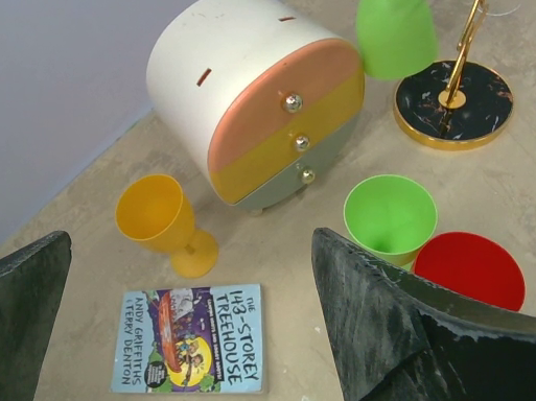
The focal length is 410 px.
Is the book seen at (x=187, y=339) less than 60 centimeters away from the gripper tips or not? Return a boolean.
True

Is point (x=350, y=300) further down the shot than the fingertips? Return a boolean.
True.

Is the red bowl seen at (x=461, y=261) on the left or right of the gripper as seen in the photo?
Right!

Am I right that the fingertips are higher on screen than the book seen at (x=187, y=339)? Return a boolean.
True.

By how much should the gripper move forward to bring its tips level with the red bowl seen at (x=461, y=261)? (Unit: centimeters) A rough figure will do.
The red bowl seen at (x=461, y=261): 10 centimeters.

